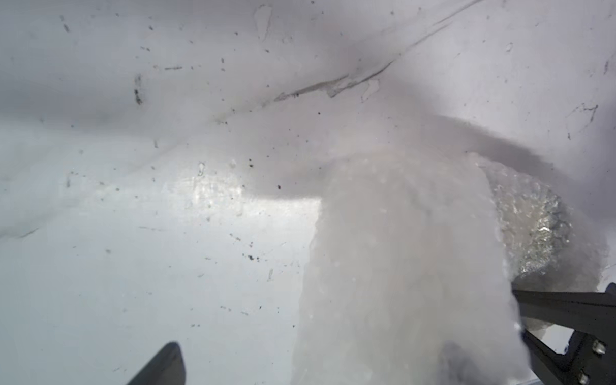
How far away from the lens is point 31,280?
0.151 metres

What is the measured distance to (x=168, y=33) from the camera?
0.401 ft

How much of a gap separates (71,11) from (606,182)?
1.047 feet

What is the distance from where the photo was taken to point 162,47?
0.406ft

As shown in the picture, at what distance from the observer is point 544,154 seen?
0.205m

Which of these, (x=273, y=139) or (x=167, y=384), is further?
(x=273, y=139)

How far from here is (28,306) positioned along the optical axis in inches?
6.17

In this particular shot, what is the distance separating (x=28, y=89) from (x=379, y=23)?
0.133m

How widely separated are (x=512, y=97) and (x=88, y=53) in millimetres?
195

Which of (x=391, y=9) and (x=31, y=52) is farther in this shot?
(x=391, y=9)

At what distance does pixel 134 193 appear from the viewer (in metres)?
0.146

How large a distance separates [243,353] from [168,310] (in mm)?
54

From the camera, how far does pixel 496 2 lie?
0.150 metres

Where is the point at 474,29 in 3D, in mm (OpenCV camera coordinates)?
(78, -72, 154)

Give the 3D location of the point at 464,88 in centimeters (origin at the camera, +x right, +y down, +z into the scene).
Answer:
(7.9, -5.0, 16.7)

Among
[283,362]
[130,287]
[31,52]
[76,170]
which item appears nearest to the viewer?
[31,52]

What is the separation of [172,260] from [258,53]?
0.099 m

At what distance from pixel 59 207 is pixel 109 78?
55 mm

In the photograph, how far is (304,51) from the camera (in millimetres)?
138

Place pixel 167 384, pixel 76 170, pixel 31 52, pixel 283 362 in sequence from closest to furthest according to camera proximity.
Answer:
pixel 167 384 → pixel 31 52 → pixel 76 170 → pixel 283 362

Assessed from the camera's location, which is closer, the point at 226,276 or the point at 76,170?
the point at 76,170

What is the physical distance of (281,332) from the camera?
0.210 metres

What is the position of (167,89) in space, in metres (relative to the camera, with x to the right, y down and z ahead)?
(-0.054, -0.037, 0.131)
